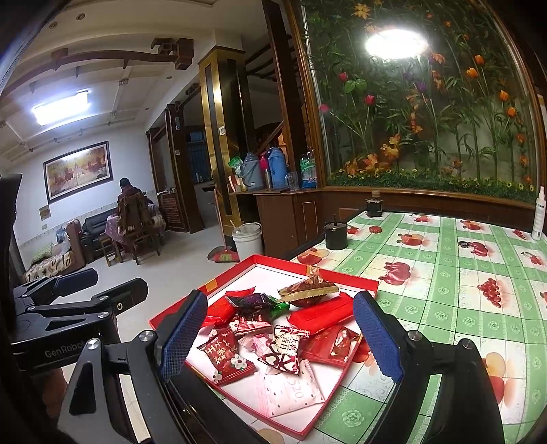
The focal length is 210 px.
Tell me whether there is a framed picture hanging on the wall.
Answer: Yes, there is.
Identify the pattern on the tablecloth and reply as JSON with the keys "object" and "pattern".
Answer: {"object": "tablecloth", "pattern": "green and white checks with fruit prints"}
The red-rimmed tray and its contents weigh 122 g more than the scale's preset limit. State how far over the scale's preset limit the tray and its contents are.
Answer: 122 g
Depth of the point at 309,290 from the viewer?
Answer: 27.7 centimetres
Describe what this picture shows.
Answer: A black gripper reaches toward a red-rimmed white tray of mostly red wrapped packets on a table, in a large room with a floral glass panel and a person sitting in the background.
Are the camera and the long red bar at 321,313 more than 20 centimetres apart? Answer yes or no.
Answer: yes
